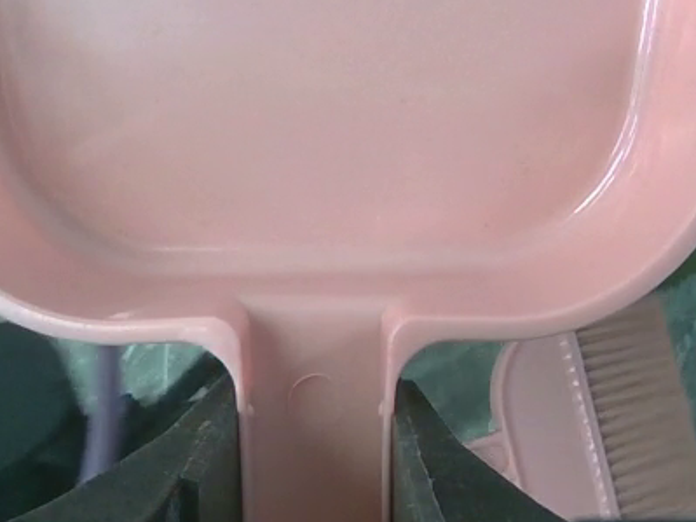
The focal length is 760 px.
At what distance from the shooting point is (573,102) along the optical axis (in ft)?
0.471

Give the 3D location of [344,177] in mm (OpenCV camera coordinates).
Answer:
(-1, -16, 144)

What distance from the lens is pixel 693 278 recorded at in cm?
48.4

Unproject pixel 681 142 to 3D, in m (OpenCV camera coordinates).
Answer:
(0.059, -0.021, 0.134)

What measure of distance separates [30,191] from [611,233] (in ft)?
0.350

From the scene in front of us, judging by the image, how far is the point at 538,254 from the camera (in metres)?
0.145

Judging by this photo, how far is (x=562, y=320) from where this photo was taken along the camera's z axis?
123mm

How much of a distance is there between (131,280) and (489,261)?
0.219ft

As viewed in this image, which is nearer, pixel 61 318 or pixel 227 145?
pixel 61 318

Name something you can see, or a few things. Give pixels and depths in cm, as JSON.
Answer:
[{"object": "dustpan", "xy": [293, 95], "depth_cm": 14.1}]

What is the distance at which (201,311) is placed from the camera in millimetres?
122

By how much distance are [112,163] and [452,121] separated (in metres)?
0.063

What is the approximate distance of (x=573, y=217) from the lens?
14.6cm

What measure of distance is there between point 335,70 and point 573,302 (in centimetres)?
5.9

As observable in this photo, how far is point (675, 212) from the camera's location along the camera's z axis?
12.8cm

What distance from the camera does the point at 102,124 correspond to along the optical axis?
0.454ft

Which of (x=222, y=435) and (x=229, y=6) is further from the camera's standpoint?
(x=229, y=6)

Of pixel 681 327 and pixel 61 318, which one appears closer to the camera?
pixel 61 318
